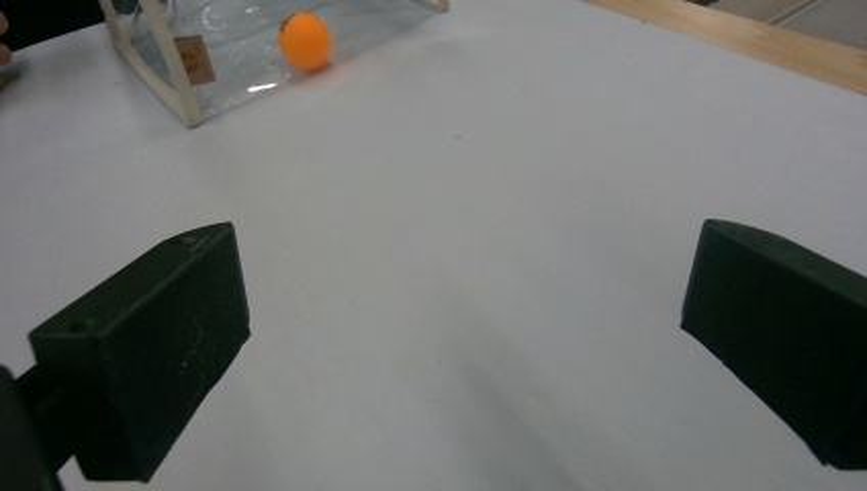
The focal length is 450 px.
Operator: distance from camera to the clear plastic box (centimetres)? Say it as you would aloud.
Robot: thirty centimetres
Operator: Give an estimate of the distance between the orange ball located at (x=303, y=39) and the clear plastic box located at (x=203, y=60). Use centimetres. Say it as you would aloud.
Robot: seven centimetres
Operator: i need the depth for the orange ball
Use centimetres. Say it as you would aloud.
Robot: thirty-three centimetres
